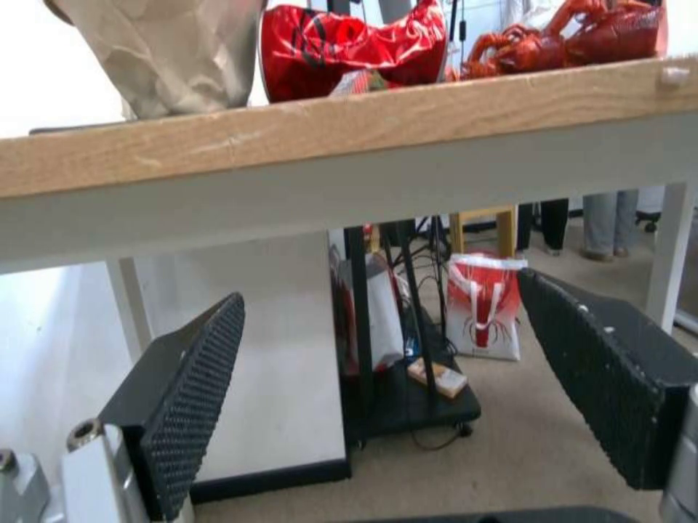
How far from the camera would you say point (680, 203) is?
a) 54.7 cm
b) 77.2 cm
b
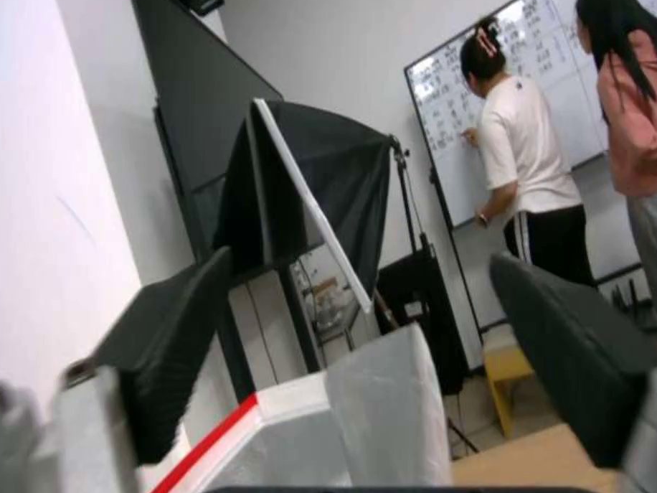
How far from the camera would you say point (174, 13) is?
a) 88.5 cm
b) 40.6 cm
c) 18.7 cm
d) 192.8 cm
a
